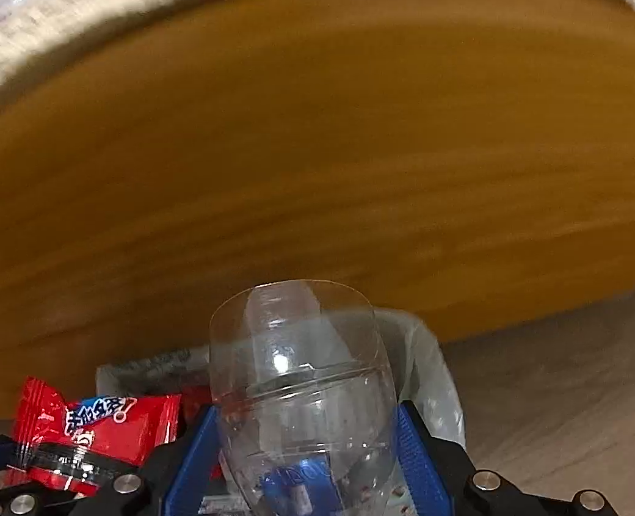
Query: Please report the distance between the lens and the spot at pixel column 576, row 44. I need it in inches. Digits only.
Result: 4.7
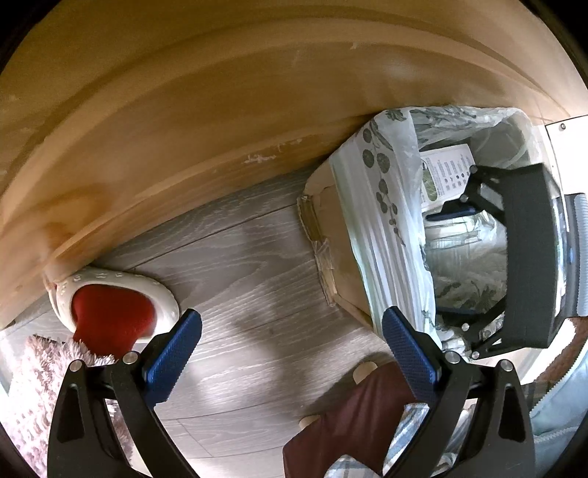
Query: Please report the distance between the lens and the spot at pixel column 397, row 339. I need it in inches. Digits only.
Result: 3.9
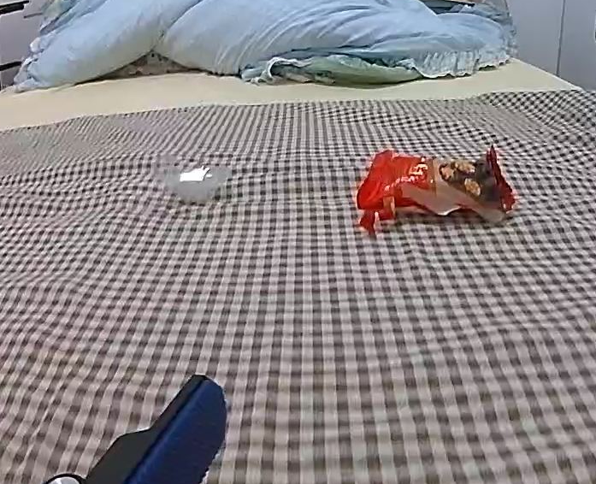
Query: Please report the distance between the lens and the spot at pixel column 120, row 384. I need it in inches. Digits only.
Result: 11.6
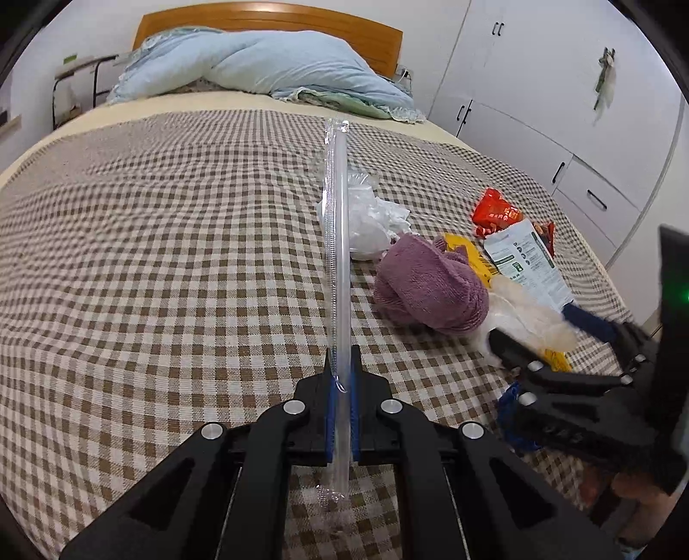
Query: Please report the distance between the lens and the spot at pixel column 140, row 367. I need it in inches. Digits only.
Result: 4.1
